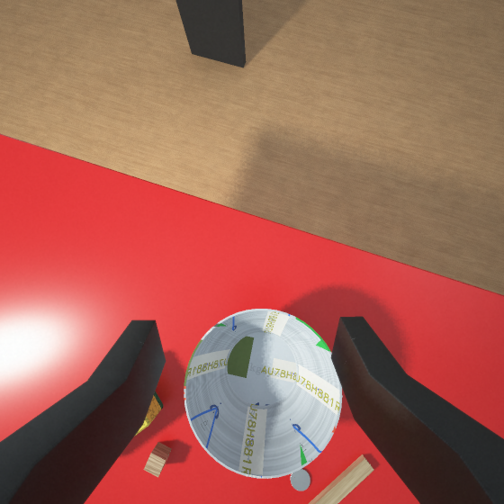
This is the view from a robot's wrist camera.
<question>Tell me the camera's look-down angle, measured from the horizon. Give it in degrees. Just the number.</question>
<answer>82</answer>
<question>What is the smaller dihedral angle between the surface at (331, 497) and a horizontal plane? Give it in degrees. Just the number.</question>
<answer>1</answer>
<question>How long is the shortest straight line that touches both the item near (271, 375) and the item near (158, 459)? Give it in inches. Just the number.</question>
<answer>3</answer>
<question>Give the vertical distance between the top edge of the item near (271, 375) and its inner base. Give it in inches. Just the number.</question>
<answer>2</answer>
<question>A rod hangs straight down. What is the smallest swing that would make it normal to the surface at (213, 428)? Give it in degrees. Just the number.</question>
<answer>62</answer>
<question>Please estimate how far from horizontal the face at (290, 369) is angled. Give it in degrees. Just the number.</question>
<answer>0</answer>
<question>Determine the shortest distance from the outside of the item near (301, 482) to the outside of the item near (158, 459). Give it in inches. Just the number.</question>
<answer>6</answer>
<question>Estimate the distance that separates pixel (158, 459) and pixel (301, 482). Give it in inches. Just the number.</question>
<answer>7</answer>
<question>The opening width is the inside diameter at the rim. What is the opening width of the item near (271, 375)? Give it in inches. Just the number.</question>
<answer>6</answer>
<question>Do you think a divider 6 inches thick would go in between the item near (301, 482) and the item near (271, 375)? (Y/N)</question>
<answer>N</answer>
